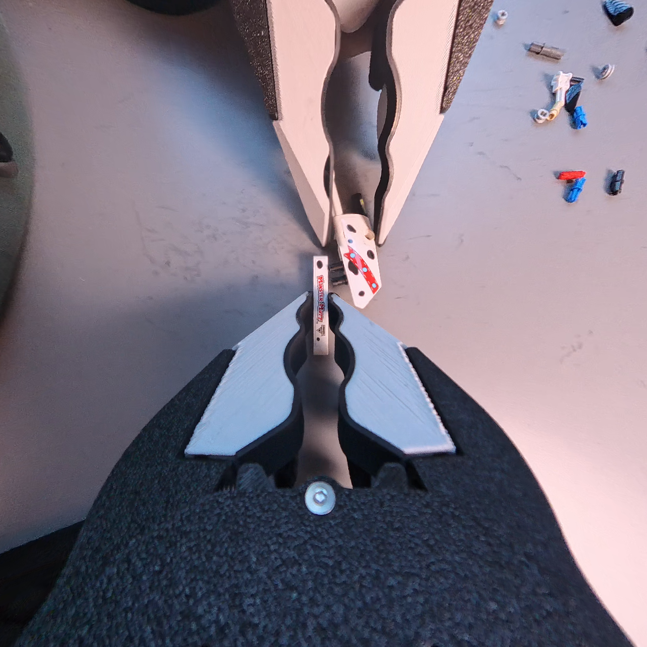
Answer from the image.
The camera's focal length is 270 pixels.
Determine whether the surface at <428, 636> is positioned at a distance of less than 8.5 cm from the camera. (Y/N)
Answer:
Y
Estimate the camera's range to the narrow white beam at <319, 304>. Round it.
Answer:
15 cm
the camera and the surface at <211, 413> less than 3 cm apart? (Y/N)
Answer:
N
